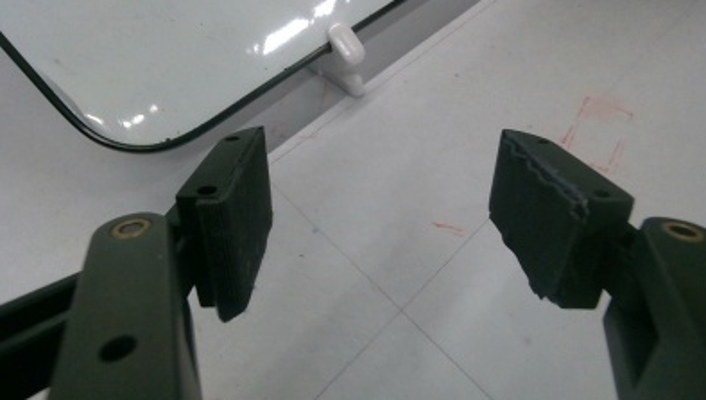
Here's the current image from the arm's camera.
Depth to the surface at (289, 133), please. approx. 20.1 cm
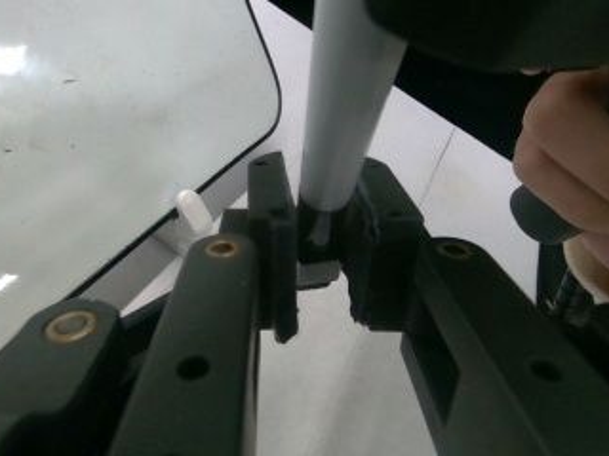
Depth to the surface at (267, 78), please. approx. 24.8 cm
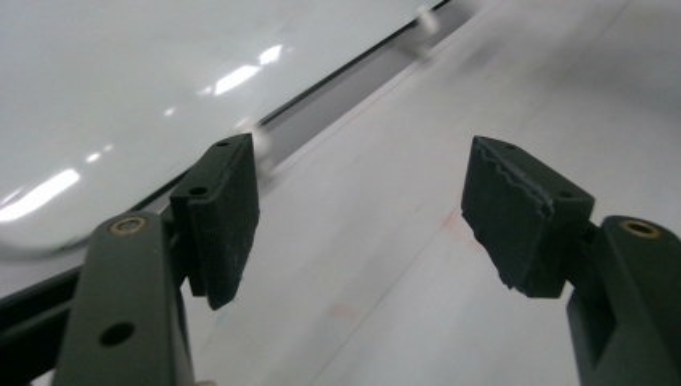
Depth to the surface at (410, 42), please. approx. 28.3 cm
